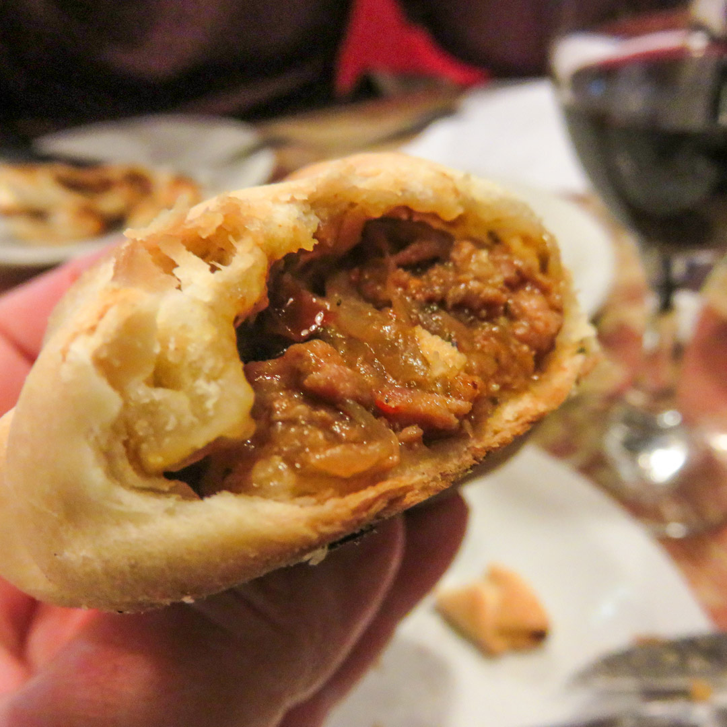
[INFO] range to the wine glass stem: 383 millimeters
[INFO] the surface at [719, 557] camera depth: 327 millimeters
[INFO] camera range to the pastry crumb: 305 millimeters
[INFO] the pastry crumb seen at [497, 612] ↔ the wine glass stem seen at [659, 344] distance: 135 millimeters
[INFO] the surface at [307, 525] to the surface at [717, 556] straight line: 174 millimeters
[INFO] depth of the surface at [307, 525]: 211 millimeters
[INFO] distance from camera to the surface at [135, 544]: 210 millimeters
